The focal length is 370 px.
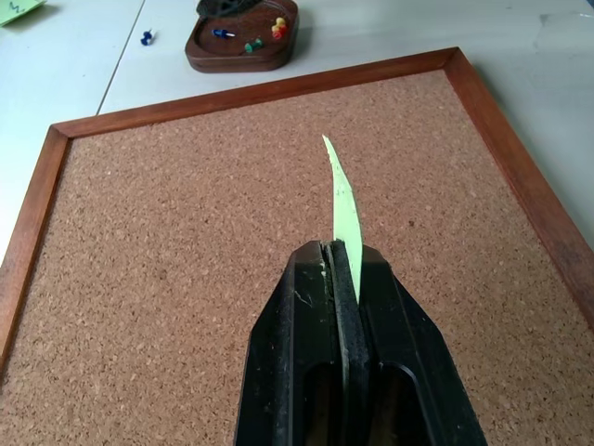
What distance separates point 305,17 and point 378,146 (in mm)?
161

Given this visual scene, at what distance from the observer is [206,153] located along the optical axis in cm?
23.2

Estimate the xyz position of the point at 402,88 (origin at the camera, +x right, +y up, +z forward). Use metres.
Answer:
(0.069, 0.090, 0.240)

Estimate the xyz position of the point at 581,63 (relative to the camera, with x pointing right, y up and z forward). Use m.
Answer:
(0.189, 0.108, 0.240)

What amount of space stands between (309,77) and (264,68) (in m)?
0.040

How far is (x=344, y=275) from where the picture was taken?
7.3 cm

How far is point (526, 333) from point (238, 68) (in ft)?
0.789

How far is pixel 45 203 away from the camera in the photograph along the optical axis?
0.224 metres

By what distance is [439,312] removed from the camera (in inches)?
6.35

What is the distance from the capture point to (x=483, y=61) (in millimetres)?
250

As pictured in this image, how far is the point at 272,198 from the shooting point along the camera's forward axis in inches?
8.12

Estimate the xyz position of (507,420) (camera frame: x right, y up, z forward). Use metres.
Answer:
(0.080, -0.074, 0.137)

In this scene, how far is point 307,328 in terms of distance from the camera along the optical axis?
0.063 metres

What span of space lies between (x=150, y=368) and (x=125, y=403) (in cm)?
1.7

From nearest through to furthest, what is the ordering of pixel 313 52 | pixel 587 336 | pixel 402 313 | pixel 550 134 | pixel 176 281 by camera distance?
pixel 402 313, pixel 587 336, pixel 176 281, pixel 550 134, pixel 313 52

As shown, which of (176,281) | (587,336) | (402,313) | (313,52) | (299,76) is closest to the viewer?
(402,313)

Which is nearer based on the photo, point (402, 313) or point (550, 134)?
point (402, 313)

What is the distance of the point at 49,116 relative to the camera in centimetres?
26.5

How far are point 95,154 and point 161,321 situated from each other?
0.137 meters

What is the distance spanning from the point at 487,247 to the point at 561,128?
9.8 cm

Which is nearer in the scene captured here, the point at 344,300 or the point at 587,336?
the point at 344,300

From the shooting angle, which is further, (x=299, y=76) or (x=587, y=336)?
(x=299, y=76)

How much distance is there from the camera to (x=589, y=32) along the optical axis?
0.256m
